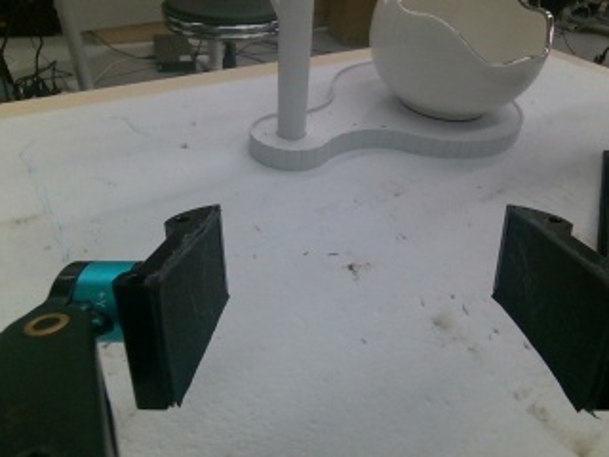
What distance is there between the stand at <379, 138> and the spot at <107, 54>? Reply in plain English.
Looks like 89.9 inches.
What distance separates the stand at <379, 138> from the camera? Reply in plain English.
It's 12.3 inches away.
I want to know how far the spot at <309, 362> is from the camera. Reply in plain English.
Its depth is about 6.8 inches.
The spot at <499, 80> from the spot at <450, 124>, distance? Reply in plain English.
~2.0 inches
